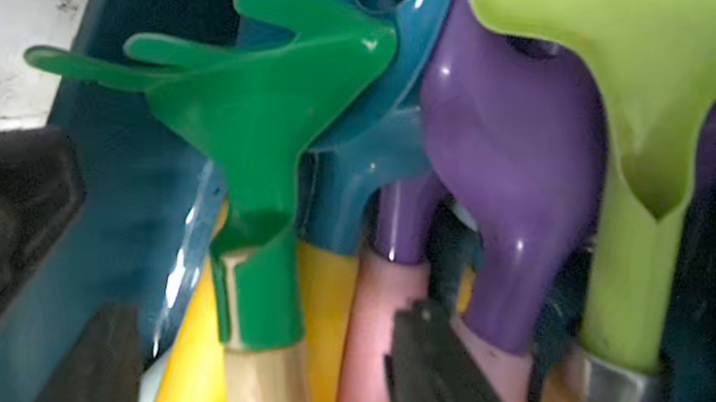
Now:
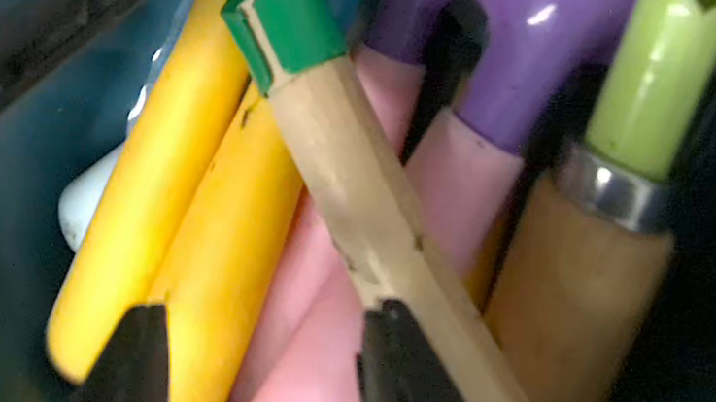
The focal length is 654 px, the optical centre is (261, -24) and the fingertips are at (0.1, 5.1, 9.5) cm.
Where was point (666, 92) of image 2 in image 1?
[640, 291]
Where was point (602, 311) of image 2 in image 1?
out of view
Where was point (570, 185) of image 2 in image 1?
[576, 384]
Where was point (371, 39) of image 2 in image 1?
[376, 244]
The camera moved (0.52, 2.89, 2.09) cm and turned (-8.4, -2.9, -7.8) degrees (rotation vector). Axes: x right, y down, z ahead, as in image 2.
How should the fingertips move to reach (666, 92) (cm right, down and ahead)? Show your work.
Match in image 1: (640, 291)
Lens distortion: small, but non-square pixels can throw off triangulation
Depth by eye ≈ 10.4 cm
Right of the camera ≈ 6.5 cm
Down from the camera ≈ 1.7 cm
From the fingertips = (right, down, depth) − fingertips = (6.5, 1.7, 10.4) − (0.1, 5.1, 9.5) = (6.4, -3.4, 0.9) cm
Is that point where the fingertips would close? no
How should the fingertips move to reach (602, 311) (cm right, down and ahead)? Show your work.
Match in image 1: out of view, so can't triangulate
Depth by eye ≈ 11.0 cm
Right of the camera ≈ 5.8 cm
Down from the camera ≈ 5.3 cm
From the fingertips = (right, down, depth) − fingertips = (5.8, 5.3, 11.0) − (0.1, 5.1, 9.5) = (5.7, 0.2, 1.5) cm
Is that point where the fingertips would close? no
